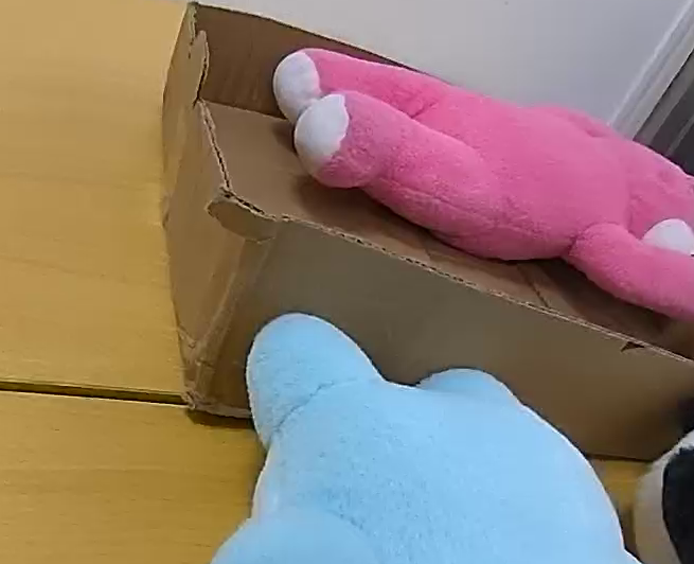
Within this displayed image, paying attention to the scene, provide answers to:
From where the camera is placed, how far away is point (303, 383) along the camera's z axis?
0.182 meters

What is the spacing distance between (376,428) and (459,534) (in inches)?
1.27

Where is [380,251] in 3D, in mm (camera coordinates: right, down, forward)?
(10, -10, 204)

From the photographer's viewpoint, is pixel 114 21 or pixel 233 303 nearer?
pixel 233 303

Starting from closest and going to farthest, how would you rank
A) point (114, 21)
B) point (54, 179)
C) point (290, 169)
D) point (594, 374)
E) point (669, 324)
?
point (594, 374), point (54, 179), point (290, 169), point (669, 324), point (114, 21)

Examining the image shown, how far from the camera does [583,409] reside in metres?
0.291

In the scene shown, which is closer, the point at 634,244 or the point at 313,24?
the point at 634,244

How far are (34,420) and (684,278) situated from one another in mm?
428

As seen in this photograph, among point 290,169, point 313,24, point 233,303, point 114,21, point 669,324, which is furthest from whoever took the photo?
point 313,24

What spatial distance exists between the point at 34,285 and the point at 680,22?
119.3 cm

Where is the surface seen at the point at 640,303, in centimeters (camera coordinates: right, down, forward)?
(20.8, 0.5, 43.7)

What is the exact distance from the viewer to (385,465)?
0.472ft

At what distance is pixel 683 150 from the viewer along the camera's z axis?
1160mm

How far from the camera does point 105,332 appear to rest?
0.257m

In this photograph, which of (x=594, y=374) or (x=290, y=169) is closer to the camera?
(x=594, y=374)

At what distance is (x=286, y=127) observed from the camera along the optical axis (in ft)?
1.652

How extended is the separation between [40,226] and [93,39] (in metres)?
0.359

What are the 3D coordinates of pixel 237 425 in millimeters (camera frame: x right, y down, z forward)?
(-43, 56, 249)

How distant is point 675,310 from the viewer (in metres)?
0.435

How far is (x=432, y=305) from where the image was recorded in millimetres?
223

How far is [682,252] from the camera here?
456 mm

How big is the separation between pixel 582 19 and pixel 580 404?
94.5 cm

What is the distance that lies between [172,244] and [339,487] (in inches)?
7.85
